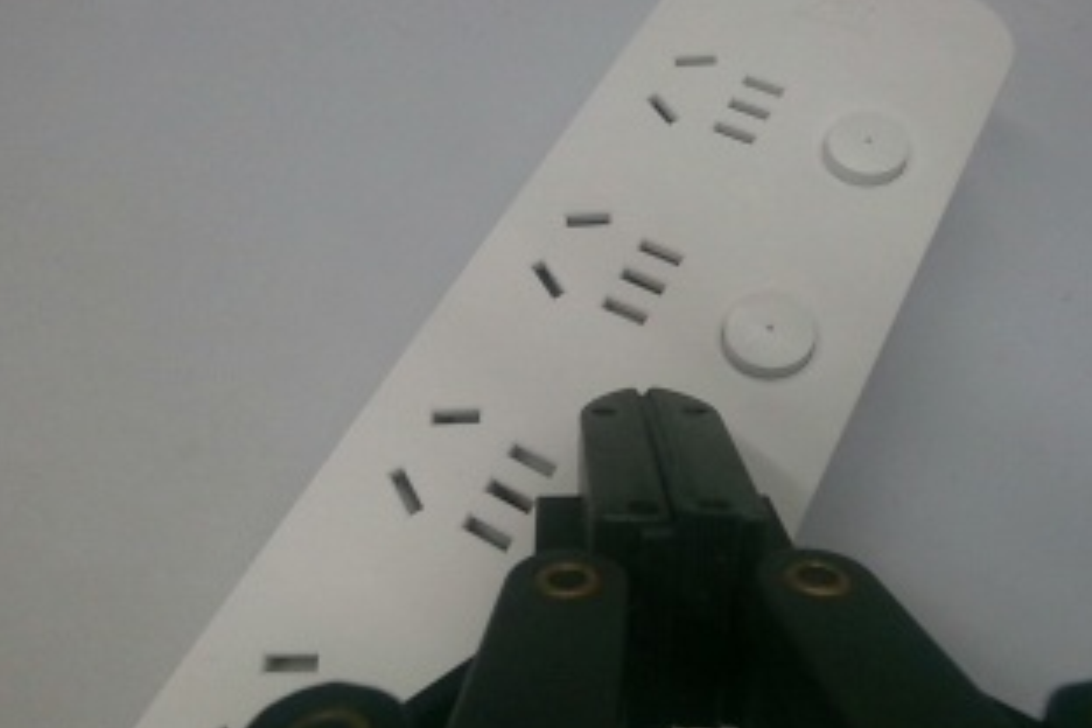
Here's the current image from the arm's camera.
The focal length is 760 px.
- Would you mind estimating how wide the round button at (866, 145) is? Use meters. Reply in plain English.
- A gripper closing on the round button at (866, 145) needs an opening of about 0.014 m.
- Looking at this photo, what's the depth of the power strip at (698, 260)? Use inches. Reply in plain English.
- The power strip at (698, 260) lies at roughly 5.0 in from the camera.
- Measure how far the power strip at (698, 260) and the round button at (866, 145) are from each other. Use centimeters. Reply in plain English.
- Taking depth into account, the power strip at (698, 260) and the round button at (866, 145) are 3.8 cm apart.
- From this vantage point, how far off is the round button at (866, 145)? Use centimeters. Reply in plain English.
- The camera is separated from the round button at (866, 145) by 13.2 cm.
